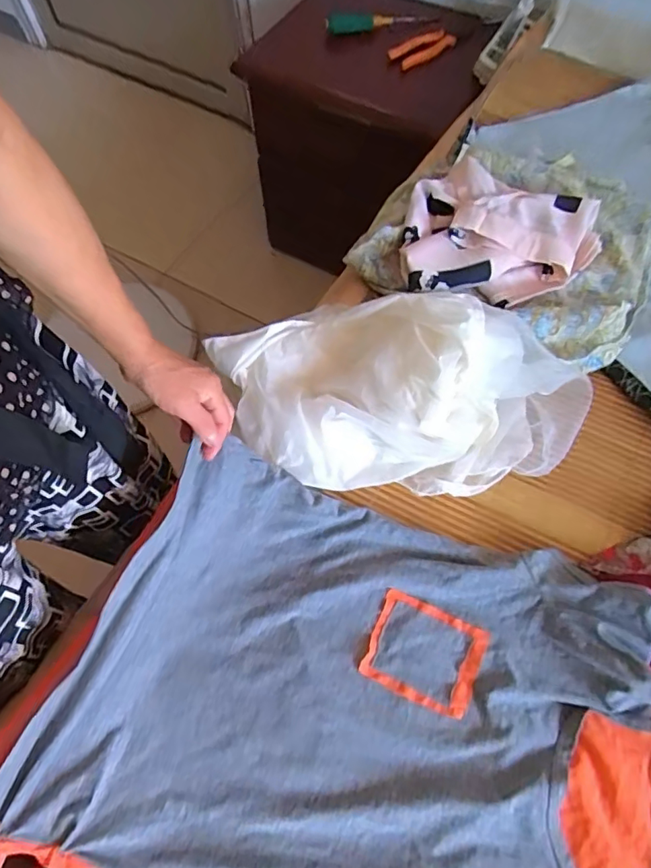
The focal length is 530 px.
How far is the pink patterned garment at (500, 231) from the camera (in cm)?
64.6
